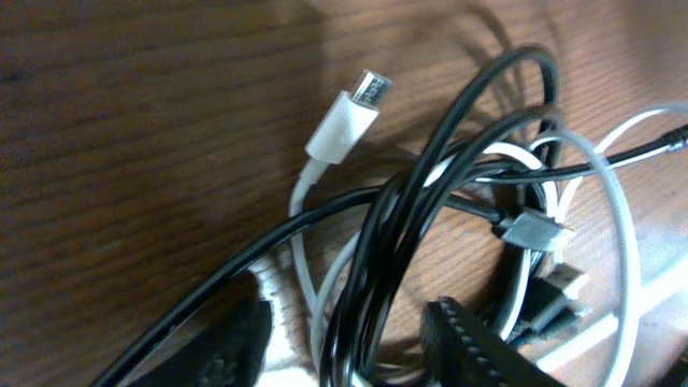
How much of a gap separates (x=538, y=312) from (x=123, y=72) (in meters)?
0.159

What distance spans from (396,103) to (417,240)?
1.65 inches

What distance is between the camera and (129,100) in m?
0.070

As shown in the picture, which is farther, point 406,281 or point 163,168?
point 406,281

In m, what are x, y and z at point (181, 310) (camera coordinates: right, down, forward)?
(-0.039, 0.027, 0.082)

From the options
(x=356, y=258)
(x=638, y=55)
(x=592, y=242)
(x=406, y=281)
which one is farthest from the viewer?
(x=592, y=242)

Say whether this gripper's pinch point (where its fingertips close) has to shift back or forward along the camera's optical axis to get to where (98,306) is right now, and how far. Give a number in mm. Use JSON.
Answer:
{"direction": "back", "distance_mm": 19}

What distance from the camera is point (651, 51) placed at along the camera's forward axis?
0.182m

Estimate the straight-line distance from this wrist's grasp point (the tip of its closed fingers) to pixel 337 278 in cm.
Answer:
1.1

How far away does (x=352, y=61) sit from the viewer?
9.4cm

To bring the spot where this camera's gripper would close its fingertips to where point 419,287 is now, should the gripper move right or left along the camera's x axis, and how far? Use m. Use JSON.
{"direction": "right", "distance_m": 0.028}

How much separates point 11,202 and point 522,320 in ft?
0.533

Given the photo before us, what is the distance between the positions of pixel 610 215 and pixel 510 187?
116 mm

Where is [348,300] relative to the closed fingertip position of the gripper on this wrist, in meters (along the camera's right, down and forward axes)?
(0.002, -0.007, -0.006)

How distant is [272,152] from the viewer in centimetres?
8.8

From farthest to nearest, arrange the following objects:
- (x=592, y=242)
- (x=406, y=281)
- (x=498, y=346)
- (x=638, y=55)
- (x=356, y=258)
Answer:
(x=592, y=242) → (x=638, y=55) → (x=406, y=281) → (x=356, y=258) → (x=498, y=346)

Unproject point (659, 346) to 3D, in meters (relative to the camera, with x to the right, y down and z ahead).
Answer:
(0.293, 0.143, 0.325)

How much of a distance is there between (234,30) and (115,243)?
0.053m

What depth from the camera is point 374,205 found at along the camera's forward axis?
91mm

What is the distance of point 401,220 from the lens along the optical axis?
8.8 centimetres

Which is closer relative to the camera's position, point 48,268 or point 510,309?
point 48,268

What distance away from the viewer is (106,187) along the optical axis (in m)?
0.072

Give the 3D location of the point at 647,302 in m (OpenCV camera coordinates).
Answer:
(0.242, 0.087, 0.278)

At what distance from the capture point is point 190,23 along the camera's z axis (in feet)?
0.238

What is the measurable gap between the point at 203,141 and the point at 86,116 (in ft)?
0.072

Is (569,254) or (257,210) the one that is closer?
(257,210)

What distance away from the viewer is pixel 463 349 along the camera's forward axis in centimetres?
7.1
